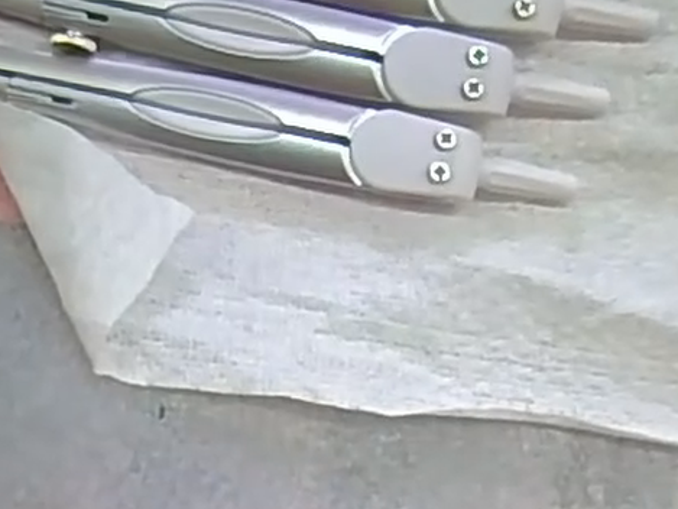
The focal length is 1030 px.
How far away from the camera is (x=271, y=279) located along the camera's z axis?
18.0 cm

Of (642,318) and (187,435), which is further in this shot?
(642,318)

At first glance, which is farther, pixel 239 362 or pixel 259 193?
pixel 259 193

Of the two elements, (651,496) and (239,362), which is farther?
(651,496)

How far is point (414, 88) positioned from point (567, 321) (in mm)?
50

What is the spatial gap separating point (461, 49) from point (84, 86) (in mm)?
68

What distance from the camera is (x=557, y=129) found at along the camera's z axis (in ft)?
0.64

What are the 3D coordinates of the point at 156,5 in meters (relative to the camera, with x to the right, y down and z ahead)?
(-0.033, -0.045, 0.182)

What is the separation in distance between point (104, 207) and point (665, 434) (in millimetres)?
109

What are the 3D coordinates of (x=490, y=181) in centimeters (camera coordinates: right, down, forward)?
(2.8, -1.3, 18.8)

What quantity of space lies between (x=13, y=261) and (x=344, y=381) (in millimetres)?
60

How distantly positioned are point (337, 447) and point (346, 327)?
2.0 cm

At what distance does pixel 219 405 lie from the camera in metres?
0.17

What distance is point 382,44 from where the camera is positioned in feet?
0.60

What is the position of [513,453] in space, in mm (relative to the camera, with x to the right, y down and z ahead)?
(31, 35, 184)

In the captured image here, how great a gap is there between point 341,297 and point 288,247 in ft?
0.04

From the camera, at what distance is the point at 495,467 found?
0.600 ft

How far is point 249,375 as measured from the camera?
16.6 centimetres

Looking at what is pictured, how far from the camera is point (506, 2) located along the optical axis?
18.4cm

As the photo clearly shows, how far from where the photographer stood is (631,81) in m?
0.19

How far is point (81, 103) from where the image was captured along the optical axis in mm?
180
